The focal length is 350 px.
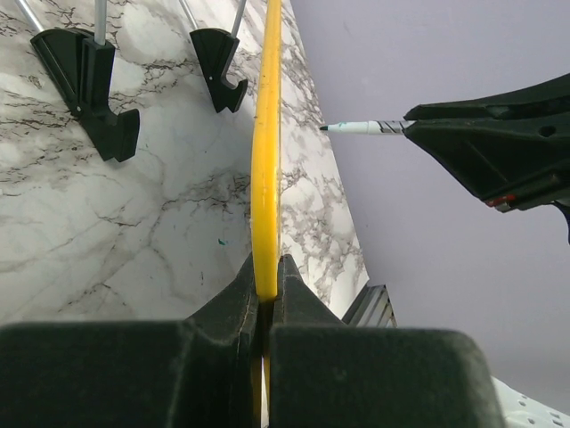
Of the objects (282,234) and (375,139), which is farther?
(375,139)

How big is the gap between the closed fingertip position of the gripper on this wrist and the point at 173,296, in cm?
11.4

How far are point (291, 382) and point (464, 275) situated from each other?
26.62 inches

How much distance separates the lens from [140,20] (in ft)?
0.875

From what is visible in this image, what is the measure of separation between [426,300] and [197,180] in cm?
53.6

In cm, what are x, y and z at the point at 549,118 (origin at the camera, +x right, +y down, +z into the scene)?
(16.0, -6.1, 21.1)

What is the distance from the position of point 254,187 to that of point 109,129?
15.1 cm

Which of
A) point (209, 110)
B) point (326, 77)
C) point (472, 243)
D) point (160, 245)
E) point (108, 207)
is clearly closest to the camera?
point (108, 207)

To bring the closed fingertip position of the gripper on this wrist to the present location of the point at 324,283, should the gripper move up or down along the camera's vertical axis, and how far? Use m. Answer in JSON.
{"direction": "down", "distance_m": 0.066}

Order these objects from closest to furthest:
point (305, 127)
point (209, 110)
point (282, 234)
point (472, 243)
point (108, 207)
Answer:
1. point (108, 207)
2. point (209, 110)
3. point (282, 234)
4. point (305, 127)
5. point (472, 243)

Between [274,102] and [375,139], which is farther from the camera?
[375,139]

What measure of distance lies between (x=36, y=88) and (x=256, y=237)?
178 mm

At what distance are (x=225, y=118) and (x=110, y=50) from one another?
0.543 feet

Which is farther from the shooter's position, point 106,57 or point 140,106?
point 140,106

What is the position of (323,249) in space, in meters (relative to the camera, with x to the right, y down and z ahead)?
(0.050, 0.042, 0.480)

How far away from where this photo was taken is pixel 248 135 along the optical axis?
1.219ft

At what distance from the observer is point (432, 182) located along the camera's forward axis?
61.0 centimetres

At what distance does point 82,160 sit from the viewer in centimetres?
19.8

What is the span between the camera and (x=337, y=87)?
2.109ft

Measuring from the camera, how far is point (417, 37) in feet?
1.893

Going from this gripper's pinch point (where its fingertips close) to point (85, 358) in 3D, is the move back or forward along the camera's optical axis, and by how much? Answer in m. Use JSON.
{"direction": "back", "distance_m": 0.118}

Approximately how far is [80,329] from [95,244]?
0.183 meters

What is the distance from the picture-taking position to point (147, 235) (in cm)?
22.6

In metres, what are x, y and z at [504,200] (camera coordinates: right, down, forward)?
(0.158, -0.013, 0.251)

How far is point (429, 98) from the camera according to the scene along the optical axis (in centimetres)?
58.7

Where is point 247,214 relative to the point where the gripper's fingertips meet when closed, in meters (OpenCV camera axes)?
(-0.032, -0.022, 0.185)

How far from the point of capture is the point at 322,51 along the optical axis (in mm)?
641
